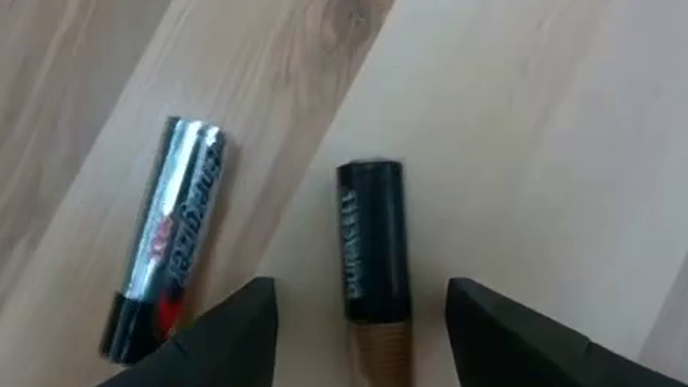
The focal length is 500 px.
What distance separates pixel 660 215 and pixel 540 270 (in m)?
0.031

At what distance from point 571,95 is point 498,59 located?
0.018 meters

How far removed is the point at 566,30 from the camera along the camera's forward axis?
11.5 cm

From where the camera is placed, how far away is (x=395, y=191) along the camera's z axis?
103 millimetres

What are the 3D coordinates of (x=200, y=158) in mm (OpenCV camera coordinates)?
(-28, -7, 97)

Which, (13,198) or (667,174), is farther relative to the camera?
(667,174)

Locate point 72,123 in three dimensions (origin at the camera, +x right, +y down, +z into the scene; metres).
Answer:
(-0.056, -0.014, 0.099)

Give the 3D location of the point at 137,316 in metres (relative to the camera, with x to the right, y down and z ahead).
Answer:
(-0.041, 0.024, 0.095)

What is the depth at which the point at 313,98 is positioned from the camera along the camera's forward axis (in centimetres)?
10.7

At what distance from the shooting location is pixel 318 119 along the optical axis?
10.7 cm

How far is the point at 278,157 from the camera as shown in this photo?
0.346 feet

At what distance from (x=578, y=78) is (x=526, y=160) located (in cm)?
2.2

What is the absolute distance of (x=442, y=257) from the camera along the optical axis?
4.35 inches

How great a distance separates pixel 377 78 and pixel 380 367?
0.199 ft

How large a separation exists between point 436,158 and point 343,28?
3.4cm

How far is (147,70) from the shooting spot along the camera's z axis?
0.102 meters

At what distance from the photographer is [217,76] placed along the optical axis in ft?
0.340

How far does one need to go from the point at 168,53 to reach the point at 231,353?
0.065 metres

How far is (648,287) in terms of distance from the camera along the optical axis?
0.385 feet
